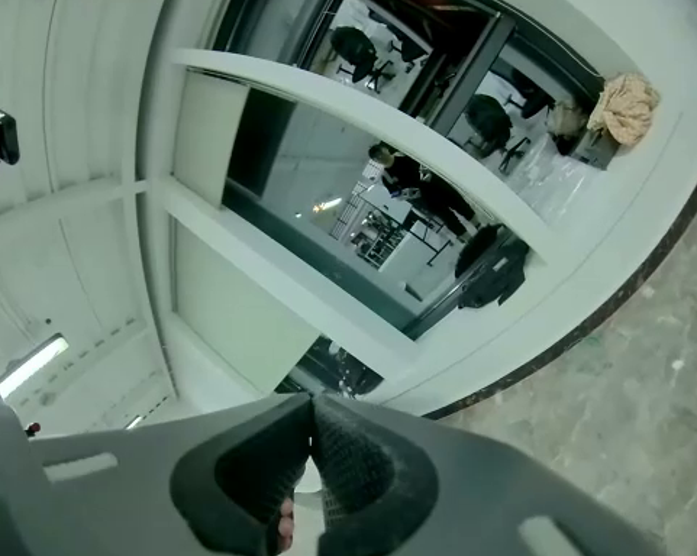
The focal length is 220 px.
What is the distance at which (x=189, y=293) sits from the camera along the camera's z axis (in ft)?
5.75

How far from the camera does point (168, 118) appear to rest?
88.8cm

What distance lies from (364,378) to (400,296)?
1.858 feet

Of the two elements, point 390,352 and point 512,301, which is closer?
point 512,301

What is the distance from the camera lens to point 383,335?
3.552 ft

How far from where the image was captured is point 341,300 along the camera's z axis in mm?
1108

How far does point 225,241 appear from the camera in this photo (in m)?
1.09

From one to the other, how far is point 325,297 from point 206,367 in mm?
1995

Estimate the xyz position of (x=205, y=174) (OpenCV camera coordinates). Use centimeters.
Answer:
(-84.0, -64.1, 107.9)

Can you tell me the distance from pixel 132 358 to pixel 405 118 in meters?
3.70

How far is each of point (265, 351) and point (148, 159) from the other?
1681 mm

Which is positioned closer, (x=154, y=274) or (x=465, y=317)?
(x=465, y=317)

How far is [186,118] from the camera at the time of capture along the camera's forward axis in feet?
3.05

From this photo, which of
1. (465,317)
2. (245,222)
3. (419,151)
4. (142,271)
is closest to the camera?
(419,151)

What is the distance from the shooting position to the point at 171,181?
3.679 feet

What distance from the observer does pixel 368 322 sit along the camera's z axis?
43.14 inches

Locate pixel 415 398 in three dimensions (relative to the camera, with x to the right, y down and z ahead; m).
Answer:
(0.380, 0.655, 1.093)

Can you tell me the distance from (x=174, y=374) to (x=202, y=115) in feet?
13.41

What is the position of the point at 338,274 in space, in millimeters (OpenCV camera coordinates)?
(-65, -24, 1423)

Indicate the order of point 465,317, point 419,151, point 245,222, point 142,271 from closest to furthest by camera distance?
point 419,151
point 465,317
point 245,222
point 142,271

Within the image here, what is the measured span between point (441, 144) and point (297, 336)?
4.374 ft

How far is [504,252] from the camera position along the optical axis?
2.576 ft

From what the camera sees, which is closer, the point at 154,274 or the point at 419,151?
the point at 419,151
